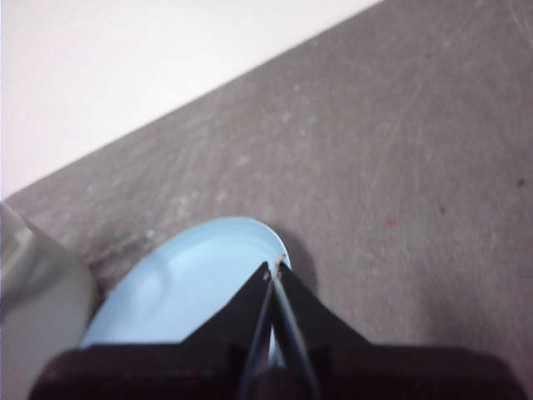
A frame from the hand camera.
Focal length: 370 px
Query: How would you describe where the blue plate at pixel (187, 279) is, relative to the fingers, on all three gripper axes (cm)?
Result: 8.0 cm left, then 12.8 cm down, then 18.9 cm forward
